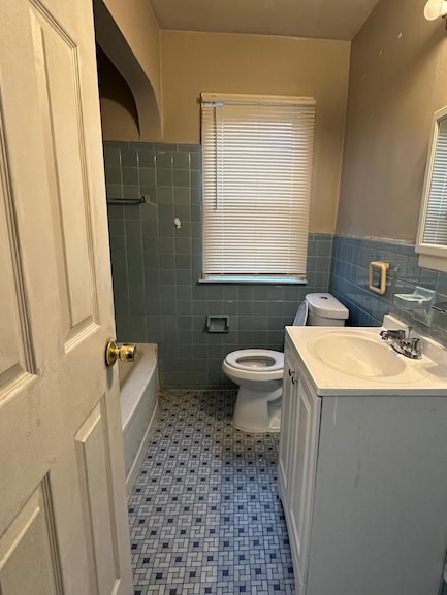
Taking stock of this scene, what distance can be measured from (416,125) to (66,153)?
53.9 inches

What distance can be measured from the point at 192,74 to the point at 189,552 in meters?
2.64

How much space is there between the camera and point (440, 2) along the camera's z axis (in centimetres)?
109

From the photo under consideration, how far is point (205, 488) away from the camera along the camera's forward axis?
69.1 inches

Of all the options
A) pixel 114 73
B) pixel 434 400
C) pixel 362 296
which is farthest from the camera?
pixel 114 73

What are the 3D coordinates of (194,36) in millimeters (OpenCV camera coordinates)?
(-167, -1642, 2272)

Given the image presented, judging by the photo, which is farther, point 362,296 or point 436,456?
point 362,296

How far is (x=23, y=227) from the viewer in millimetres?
563

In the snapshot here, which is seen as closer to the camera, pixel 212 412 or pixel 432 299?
pixel 432 299

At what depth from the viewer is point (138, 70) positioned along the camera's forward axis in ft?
6.33

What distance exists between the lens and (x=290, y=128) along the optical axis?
2.35 meters

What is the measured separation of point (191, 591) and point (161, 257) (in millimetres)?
1914

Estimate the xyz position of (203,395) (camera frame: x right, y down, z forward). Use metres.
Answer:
(-0.14, 0.76, 2.69)

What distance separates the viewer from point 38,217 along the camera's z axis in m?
0.61

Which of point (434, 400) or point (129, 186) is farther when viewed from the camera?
point (129, 186)

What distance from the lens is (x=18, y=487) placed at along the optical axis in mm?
544

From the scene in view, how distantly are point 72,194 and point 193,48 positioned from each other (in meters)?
2.06

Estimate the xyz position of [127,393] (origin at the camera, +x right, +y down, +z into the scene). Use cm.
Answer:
(-54, 56, 204)

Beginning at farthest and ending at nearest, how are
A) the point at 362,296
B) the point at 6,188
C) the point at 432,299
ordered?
the point at 362,296 > the point at 432,299 > the point at 6,188

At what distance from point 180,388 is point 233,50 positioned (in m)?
2.38

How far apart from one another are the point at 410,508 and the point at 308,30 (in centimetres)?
255

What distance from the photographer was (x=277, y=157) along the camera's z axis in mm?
2404

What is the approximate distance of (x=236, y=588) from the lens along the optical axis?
4.10 feet
